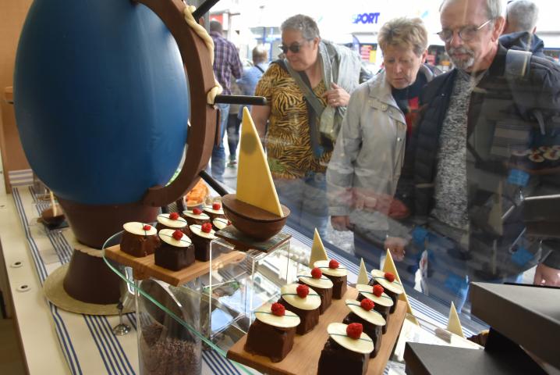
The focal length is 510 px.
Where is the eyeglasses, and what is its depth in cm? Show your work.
Pixel: (462, 33)
Opposite edges: (439, 37), (490, 20)
Size in the image = sqrt((490 - 439)^2 + (37 - 20)^2) = 54 px
True size: about 13.8 cm
Depth = focal length * true size / size in the image = 510 * 13.8 / 54 = 130.3 cm
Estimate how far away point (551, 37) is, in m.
1.282
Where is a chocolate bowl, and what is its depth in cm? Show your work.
Pixel: (253, 218)
Opposite edges: (221, 205), (281, 229)
Size in the image = sqrt((281 - 221)^2 + (229 - 205)^2) = 65 px
True size: about 11.2 cm
Depth = focal length * true size / size in the image = 510 * 11.2 / 65 = 87.9 cm
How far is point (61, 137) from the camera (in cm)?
98.7
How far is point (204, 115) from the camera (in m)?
1.007
